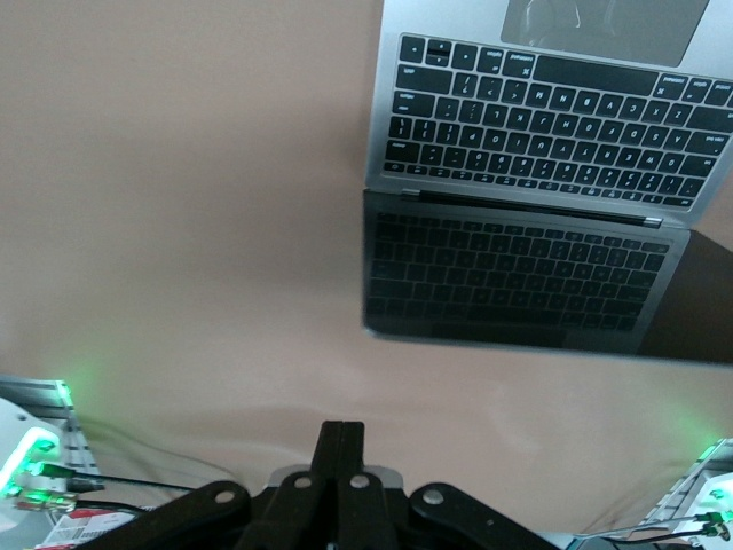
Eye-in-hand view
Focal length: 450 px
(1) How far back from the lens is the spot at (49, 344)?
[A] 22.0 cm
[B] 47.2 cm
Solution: [B]
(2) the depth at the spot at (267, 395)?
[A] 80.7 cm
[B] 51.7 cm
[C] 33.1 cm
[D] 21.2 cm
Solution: [B]
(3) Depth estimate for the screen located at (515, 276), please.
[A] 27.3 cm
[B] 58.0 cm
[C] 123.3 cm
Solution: [A]
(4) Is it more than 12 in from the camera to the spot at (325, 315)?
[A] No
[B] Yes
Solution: [B]
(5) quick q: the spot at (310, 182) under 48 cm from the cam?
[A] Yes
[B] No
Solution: [A]
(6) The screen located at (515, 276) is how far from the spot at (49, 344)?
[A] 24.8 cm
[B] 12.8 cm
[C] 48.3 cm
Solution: [C]
